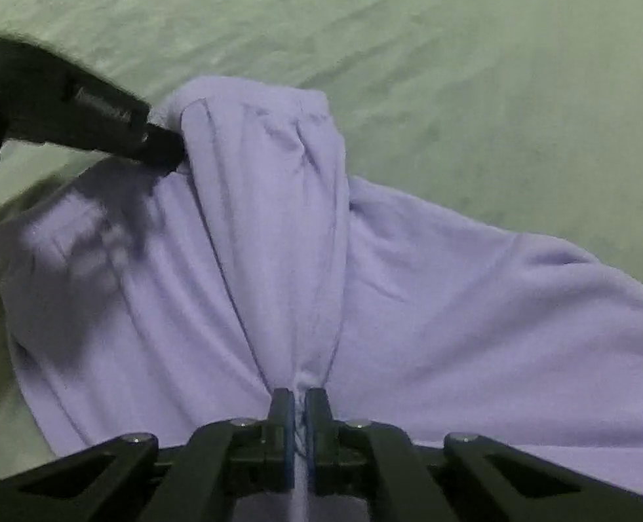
(1) Estimate the distance from the camera to the garment at (427, 295). Answer in centimetres.
Solution: 15.9 cm
(2) Could you figure out which of the spot at (419, 183) and the spot at (61, 279) is farther away?
Solution: the spot at (419, 183)
(3) how far away is the spot at (87, 127) from the camera in this shot
Answer in centimetres.
Solution: 14.4 cm
(4) Can you tell me which is farther away, the spot at (569, 204) or the spot at (444, 293)?
Solution: the spot at (569, 204)
(5) checking depth order, the spot at (356, 276) or the spot at (548, 335) nearer the camera?
Solution: the spot at (548, 335)
